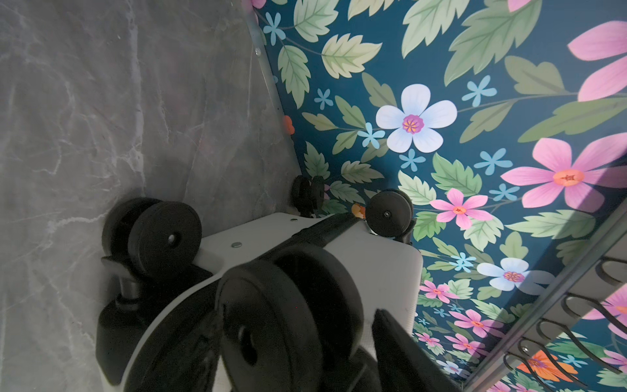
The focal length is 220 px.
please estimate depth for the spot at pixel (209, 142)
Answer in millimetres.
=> 238
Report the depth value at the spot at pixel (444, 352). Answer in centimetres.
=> 64.8
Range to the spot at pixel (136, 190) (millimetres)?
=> 186
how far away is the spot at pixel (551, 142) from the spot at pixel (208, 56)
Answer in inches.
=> 14.4
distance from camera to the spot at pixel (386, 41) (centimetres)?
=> 24.0
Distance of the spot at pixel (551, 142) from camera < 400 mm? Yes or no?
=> yes
